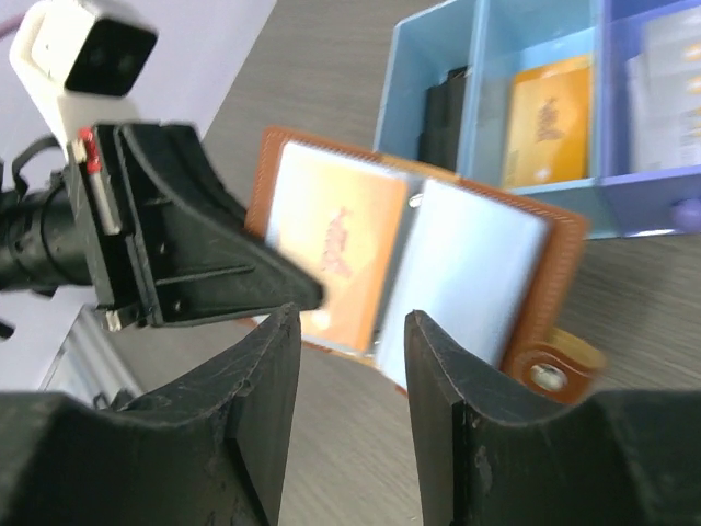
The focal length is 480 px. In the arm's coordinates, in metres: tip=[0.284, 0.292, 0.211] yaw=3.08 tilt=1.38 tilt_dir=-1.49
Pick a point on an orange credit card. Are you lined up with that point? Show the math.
Orange credit card: at (340, 219)
Spot straight below the gripper: (539, 402)
Gap right in the image ≈ -0.030 m
Gap up in the image ≈ 0.061 m
Image right, in the arm's axes = (cos(yaw), sin(yaw)) = (cos(3.08), sin(3.08)) = (-0.998, 0.062)
Image up, in the arm's axes = (-sin(yaw), cos(yaw)) = (-0.062, -0.998)
Move = gap right × image right + gap up × image up = -0.030 × (-0.998, 0.062) + 0.061 × (-0.062, -0.998) = (0.026, -0.063) m
Target = tip + move = (0.284, 0.292) + (0.026, -0.063) = (0.310, 0.229) m
Distance to move = √(0.026² + (-0.063)²) = 0.068 m
Lined up (within 0.02 m)? 0.068 ≥ 0.02, so no
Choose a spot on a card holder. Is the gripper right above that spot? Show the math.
Card holder: at (543, 355)
Spot straight below the gripper: (539, 402)
Gap right in the image ≈ 0.039 m
Gap up in the image ≈ -0.005 m, ignoring height (the point only appears above the landing spot because of the viewpoint)
Image right, in the arm's axes = (cos(yaw), sin(yaw)) = (cos(3.08), sin(3.08)) = (-0.998, 0.062)
Image up, in the arm's axes = (-sin(yaw), cos(yaw)) = (-0.062, -0.998)
Move = gap right × image right + gap up × image up = 0.039 × (-0.998, 0.062) + (-0.005) × (-0.062, -0.998) = (-0.039, 0.007) m
Target = tip + move = (0.284, 0.292) + (-0.039, 0.007) = (0.245, 0.299) m
Distance to move = √((-0.039)² + 0.007²) = 0.040 m
Lined up (within 0.02 m)? 0.040 ≥ 0.02, so no
